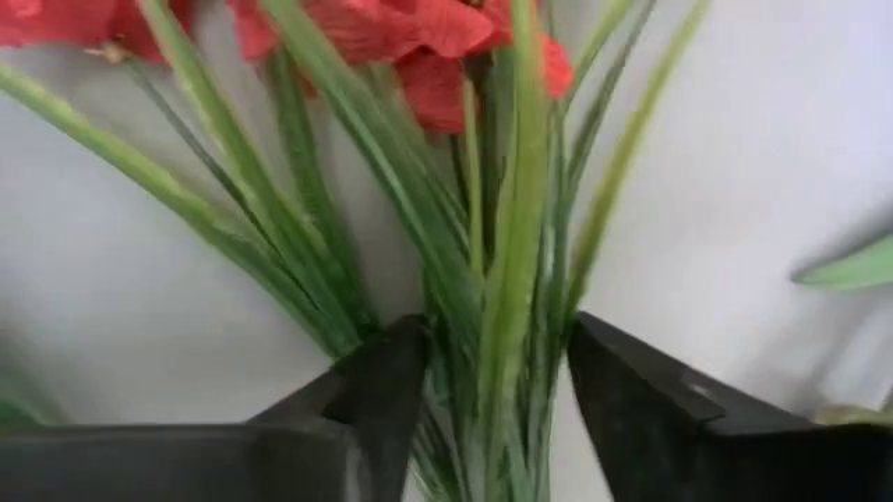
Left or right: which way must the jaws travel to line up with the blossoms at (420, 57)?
left
